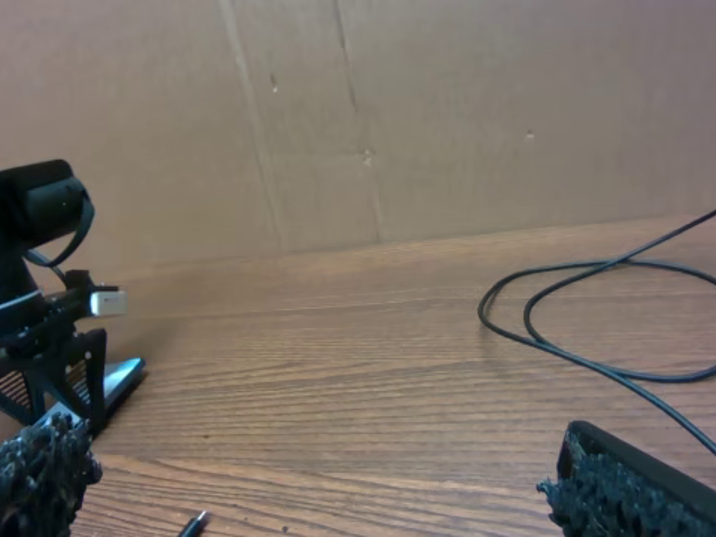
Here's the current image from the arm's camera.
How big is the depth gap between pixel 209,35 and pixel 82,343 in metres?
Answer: 0.199m.
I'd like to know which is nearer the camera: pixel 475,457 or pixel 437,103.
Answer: Pixel 475,457.
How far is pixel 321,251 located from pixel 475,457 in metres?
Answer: 0.409m.
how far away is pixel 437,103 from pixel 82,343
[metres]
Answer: 0.445m.
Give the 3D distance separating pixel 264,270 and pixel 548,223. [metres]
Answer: 0.367m.
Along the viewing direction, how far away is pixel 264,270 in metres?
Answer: 0.658m.
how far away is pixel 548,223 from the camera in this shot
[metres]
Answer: 0.598m.
